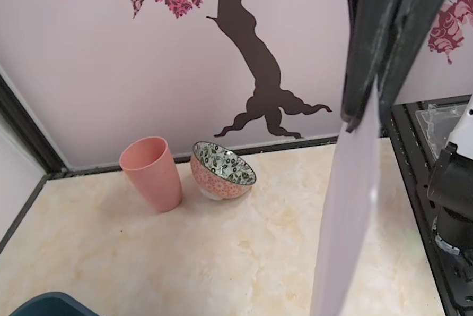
Input: Does dragging the pink cup leftward take it away from the middle of the image?
Output: Yes
Input: If you ran np.flipud on the photo, which side would the pink cup appear on, left or right?
Output: Left
